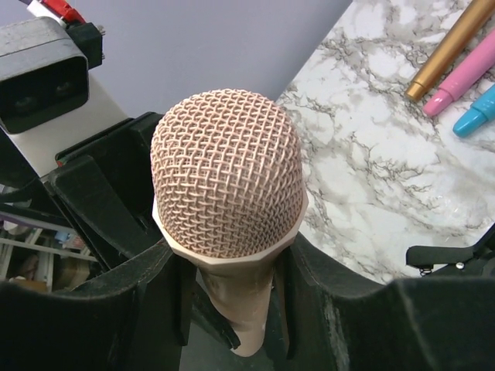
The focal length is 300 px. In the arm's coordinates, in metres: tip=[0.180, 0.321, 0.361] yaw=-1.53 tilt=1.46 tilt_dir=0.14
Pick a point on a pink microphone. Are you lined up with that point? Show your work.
Pink microphone: pixel (230, 204)
Where the gripper would land if it went straight down: (439, 309)
Error right in the image ≈ 0.046 m (measured parallel to the ground, though from here the point appears left of the landing spot)
Error up in the image ≈ -0.023 m (measured parallel to the ground, though from here the point appears above the landing spot)
Image right, in the arm's axes = (cos(yaw), sin(yaw)) = (cos(-1.53), sin(-1.53)) = (0.041, -0.999)
Image up, in the arm's axes = (-sin(yaw), cos(yaw)) = (0.999, 0.041)
Move = error right × image right + error up × image up = 0.046 × (0.041, -0.999) + (-0.023) × (0.999, 0.041) = (-0.021, -0.047) m
New position = tip + move = (0.180, 0.321) + (-0.021, -0.047) = (0.159, 0.274) m
Distance to move = √((-0.021)² + (-0.047)²) = 0.051 m
Lined up (within 0.02 m)? 0.051 ≥ 0.02, so no
